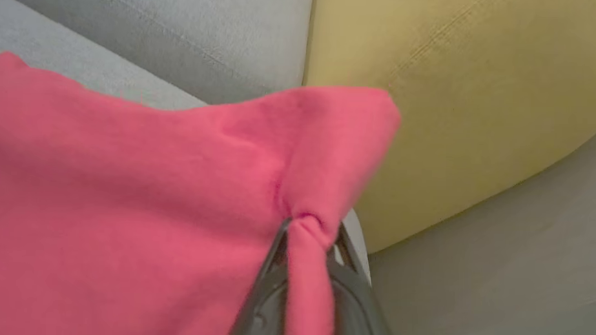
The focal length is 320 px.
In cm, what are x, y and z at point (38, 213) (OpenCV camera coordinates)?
(-9.7, 1.7, 11.9)

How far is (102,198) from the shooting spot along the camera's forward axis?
0.12m

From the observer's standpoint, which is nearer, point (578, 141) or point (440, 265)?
point (578, 141)

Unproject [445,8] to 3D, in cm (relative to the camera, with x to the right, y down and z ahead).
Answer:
(16.0, -17.2, 35.6)

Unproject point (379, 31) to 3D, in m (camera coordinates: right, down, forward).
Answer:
(0.108, -0.180, 0.438)

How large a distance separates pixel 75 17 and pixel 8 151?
0.33 metres

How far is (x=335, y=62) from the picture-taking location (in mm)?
500

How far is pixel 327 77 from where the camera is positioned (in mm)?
496

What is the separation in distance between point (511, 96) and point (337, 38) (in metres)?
0.30

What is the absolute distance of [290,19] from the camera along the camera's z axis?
25.67 inches

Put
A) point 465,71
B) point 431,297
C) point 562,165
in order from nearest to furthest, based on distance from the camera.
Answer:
point 465,71 < point 562,165 < point 431,297

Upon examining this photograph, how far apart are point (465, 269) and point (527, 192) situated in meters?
0.14

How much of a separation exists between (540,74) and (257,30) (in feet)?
1.30

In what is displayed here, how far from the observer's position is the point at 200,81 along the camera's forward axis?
43.0 centimetres

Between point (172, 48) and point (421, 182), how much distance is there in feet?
1.22

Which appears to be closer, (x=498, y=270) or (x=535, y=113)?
(x=535, y=113)

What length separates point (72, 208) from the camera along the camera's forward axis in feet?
0.39

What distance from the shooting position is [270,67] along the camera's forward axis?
0.51m

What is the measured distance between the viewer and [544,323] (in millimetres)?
370

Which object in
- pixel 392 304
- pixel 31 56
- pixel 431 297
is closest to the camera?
pixel 31 56

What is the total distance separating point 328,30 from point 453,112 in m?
0.33

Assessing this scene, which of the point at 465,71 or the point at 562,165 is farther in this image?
the point at 562,165

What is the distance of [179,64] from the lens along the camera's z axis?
0.42 metres
